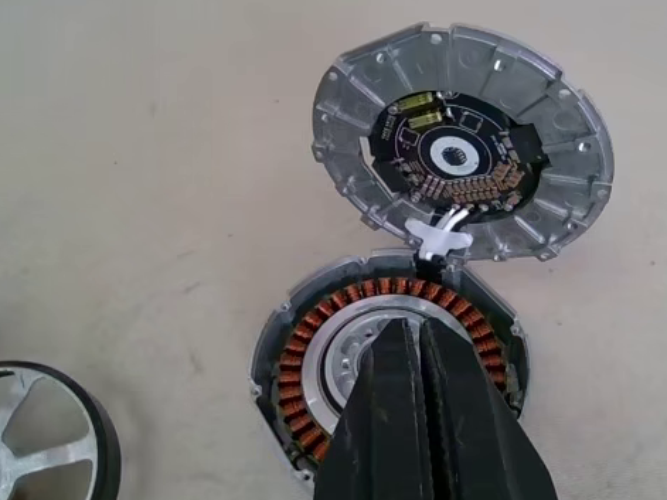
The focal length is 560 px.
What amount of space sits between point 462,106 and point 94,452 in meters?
0.165

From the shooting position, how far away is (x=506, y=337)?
0.597 feet

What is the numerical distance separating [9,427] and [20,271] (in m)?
0.086

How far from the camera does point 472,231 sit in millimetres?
189

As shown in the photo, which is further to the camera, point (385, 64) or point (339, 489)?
point (385, 64)

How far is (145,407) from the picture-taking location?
0.677ft

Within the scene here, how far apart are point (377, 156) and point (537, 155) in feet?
0.170

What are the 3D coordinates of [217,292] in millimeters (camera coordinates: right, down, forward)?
(-49, 18, 241)

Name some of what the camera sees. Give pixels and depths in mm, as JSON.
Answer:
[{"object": "lid", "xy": [463, 143], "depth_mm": 169}, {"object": "housing", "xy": [309, 349], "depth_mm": 187}]

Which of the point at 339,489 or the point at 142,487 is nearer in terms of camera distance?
the point at 339,489

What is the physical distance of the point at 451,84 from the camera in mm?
153

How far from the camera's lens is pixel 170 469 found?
19.1cm

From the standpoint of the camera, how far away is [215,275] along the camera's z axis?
24.7 cm

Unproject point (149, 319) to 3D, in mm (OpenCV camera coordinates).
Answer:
(-77, 29, 236)

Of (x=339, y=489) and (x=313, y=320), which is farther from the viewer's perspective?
(x=313, y=320)

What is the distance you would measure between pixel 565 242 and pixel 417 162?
0.178ft

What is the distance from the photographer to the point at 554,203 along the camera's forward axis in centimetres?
16.8

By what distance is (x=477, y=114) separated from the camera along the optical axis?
158mm
